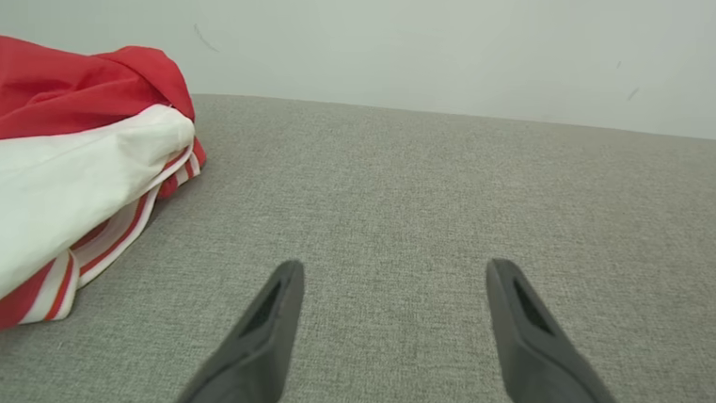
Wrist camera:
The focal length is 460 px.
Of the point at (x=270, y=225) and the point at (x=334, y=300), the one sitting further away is the point at (x=270, y=225).
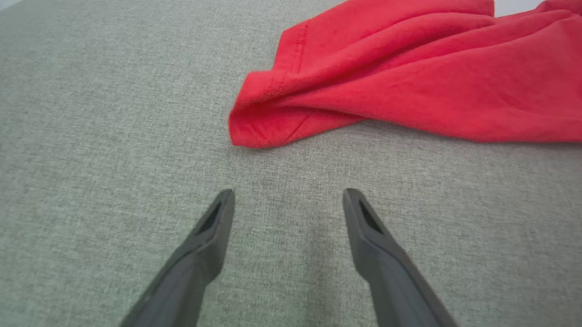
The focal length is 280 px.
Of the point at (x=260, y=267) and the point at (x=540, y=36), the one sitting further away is the point at (x=540, y=36).
